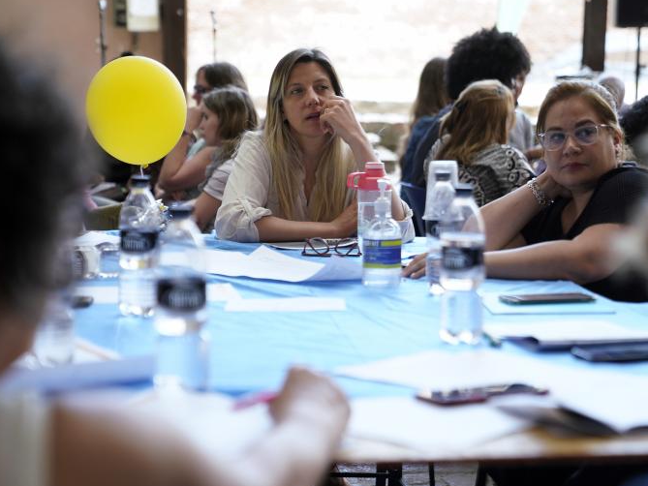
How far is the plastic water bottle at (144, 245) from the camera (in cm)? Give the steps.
Edges: (147, 175), (132, 316)
Physical size across the view ≈ 32.4 cm
Apparent size = sqrt((147 - 132)^2 + (316 - 175)^2) = 142 px
Focal length ≈ 920 px
Distance = focal length * physical size / apparent size = 920 * 32.4 / 142 = 209.9 cm
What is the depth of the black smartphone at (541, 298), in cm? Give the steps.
Edges: (499, 300), (593, 297)
Physical size across the view ≈ 22.4 cm
Apparent size = sqrt((593 - 499)^2 + (300 - 297)^2) = 94 px
Distance = focal length * physical size / apparent size = 920 * 22.4 / 94 = 219.2 cm
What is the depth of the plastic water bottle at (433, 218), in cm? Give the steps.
Edges: (444, 161), (430, 294)
Physical size across the view ≈ 37.6 cm
Apparent size = sqrt((444 - 430)^2 + (294 - 161)^2) = 134 px
Distance = focal length * physical size / apparent size = 920 * 37.6 / 134 = 258.1 cm
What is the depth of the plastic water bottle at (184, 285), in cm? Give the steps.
Edges: (182, 203), (181, 387)
Physical size across the view ≈ 29.1 cm
Apparent size = sqrt((182 - 181)^2 + (387 - 203)^2) = 184 px
Distance = focal length * physical size / apparent size = 920 * 29.1 / 184 = 145.5 cm
